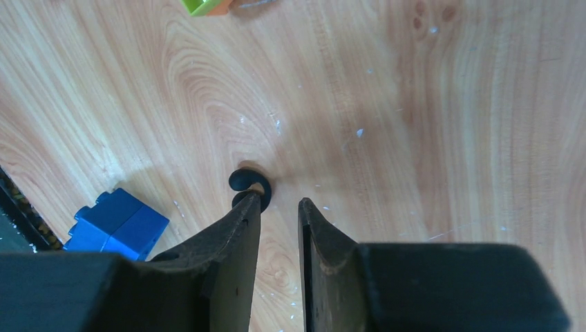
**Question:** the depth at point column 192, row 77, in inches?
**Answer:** 5.7 inches

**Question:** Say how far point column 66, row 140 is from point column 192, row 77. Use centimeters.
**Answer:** 9.9 centimeters

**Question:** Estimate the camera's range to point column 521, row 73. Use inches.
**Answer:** 4.6 inches

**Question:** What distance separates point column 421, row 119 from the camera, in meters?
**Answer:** 0.133 meters

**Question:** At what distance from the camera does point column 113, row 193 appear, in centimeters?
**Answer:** 18.3 centimeters

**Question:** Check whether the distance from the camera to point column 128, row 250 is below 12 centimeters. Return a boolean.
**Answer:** false

